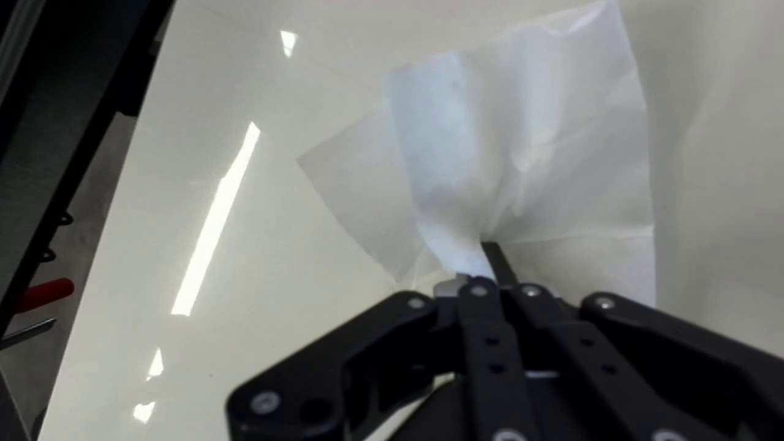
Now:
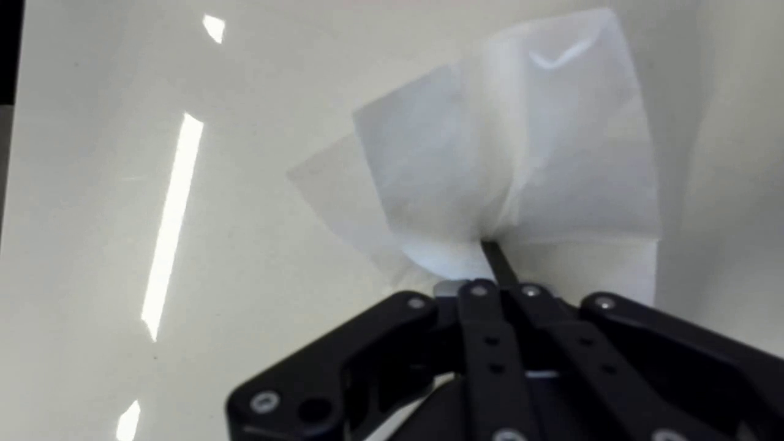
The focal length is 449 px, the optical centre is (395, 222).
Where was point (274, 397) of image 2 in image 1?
on the gripper
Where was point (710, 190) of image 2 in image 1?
[767, 308]
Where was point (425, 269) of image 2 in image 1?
hidden
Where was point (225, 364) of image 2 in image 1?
hidden
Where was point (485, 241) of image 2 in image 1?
moved
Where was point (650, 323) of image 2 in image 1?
on the gripper
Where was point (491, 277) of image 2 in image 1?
on the gripper
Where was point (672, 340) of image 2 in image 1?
on the gripper
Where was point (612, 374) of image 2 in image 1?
on the gripper
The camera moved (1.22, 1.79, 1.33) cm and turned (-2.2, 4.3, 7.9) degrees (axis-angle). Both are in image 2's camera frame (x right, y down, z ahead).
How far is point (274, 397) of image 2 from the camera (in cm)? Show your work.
In image 1: it moves with the camera, so can't triangulate
Depth ~ 8.7 cm
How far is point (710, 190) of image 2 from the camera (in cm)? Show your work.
In image 1: (767, 308)
Lens distortion: small
Without the rotation = (767, 308) rotated by (2.2, -4.3, -7.9) degrees = (719, 240)
Shift in y = 240 - 190 = 50 px
Pixels from centre = 240 - 222 = 18 px
Depth = (focal length * move down - pixels from centre * move ahead) / shift = (449 * 1.79 - 18 * 1.33) / 50 = (803.71 - 23.94) / 50 = 779.77 / 50 = 15.6 cm
